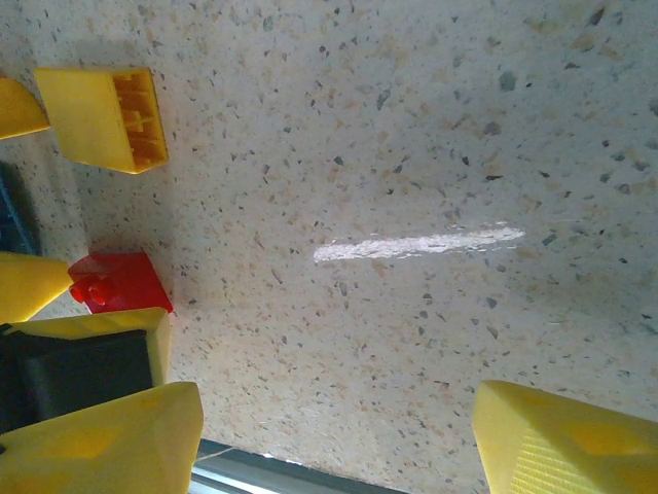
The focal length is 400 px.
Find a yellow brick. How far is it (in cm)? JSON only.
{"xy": [103, 118], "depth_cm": 12.7}
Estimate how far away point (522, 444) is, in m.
0.071
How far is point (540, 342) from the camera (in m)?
0.111
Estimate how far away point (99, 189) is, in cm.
17.3
